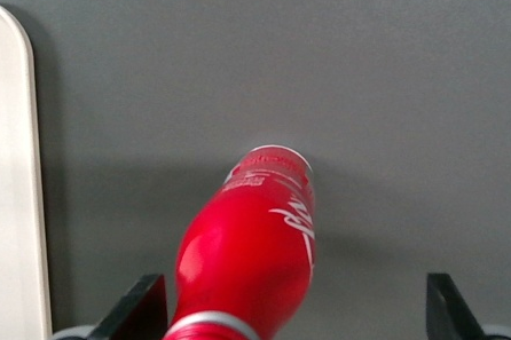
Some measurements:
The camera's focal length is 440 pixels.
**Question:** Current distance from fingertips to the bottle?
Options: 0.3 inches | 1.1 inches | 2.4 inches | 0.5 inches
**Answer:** 1.1 inches

